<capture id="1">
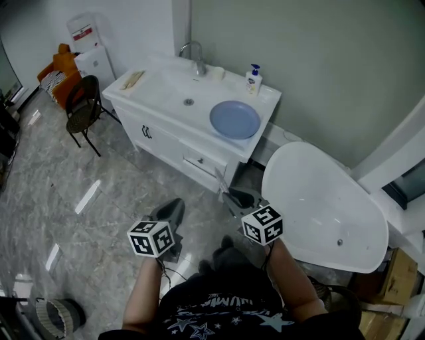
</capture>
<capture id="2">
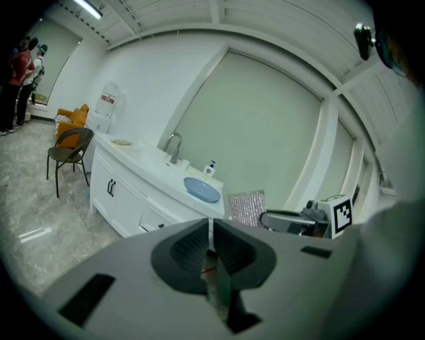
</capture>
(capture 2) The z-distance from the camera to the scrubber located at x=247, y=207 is 19.4 centimeters.
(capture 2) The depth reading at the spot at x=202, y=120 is 104.4 centimeters.
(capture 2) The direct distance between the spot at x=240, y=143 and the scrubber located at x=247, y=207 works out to 93.1 centimeters.
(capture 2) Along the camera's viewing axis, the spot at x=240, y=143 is 102.5 centimeters out.
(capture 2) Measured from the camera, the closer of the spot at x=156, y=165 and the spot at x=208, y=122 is the spot at x=156, y=165.
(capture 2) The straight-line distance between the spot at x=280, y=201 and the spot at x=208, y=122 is 123.1 centimeters.
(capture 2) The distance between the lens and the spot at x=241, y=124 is 101.2 centimeters.
